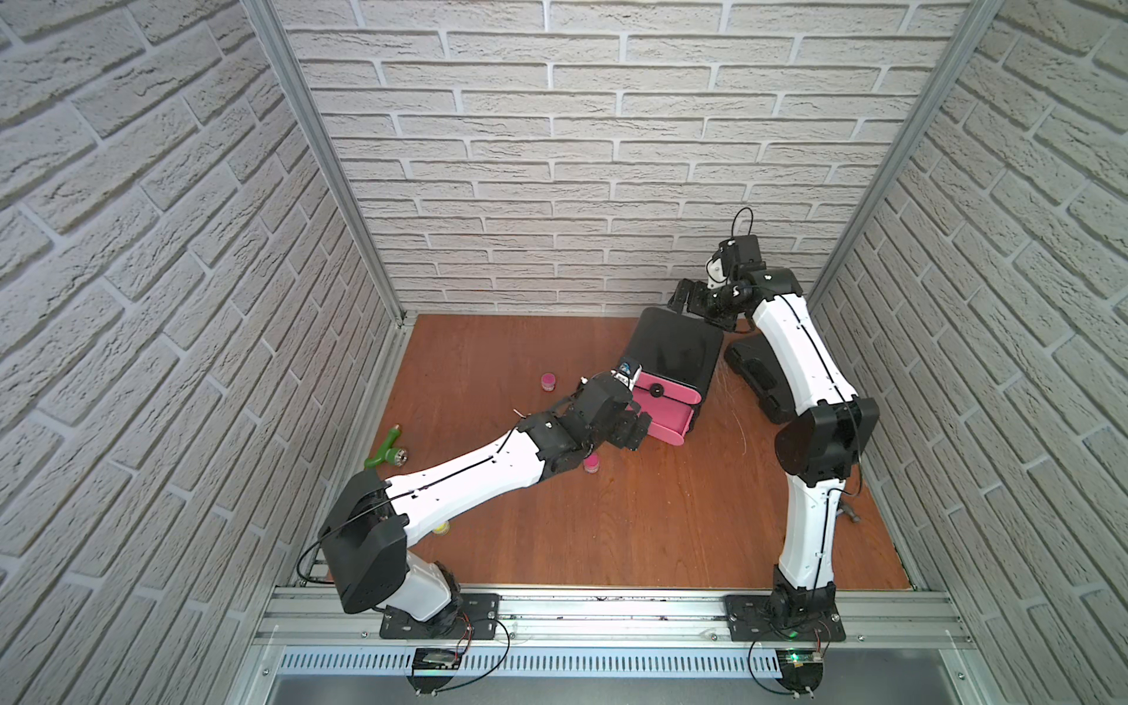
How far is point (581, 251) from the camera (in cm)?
110.4
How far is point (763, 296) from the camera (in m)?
0.628
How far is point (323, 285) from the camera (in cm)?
91.0
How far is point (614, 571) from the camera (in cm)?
80.7
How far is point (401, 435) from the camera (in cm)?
98.7
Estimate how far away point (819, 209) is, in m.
1.010
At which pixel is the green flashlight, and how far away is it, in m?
(388, 453), 0.924 m
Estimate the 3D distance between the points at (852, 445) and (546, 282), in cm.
82.3
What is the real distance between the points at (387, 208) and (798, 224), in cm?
99.3
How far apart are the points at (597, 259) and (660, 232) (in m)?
0.174
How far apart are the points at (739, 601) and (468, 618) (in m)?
0.484
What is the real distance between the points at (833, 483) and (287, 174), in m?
1.057
